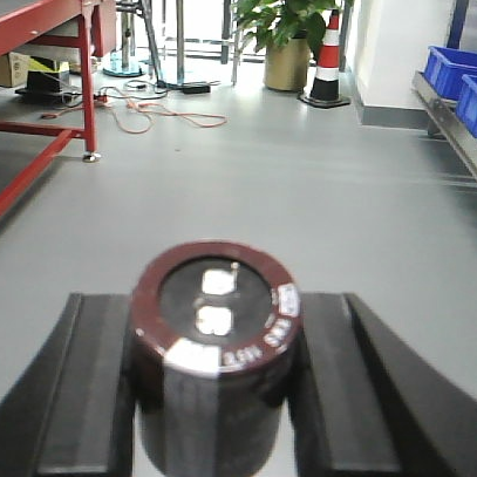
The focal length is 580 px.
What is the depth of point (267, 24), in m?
3.353
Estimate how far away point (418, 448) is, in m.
0.073
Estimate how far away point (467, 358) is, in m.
1.598
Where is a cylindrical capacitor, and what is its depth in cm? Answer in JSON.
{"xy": [216, 307], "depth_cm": 9.7}
